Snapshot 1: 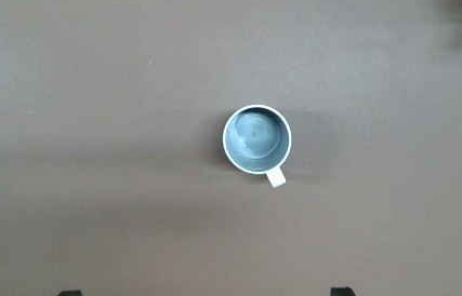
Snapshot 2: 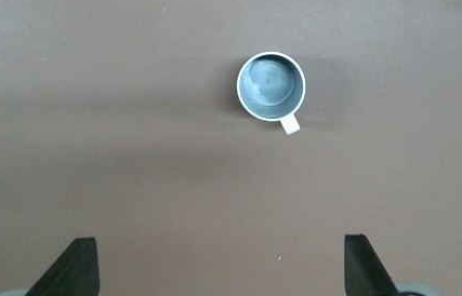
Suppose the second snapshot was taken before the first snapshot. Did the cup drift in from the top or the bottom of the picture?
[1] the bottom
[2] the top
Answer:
[2]
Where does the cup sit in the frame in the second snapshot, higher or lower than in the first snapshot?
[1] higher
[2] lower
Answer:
[1]
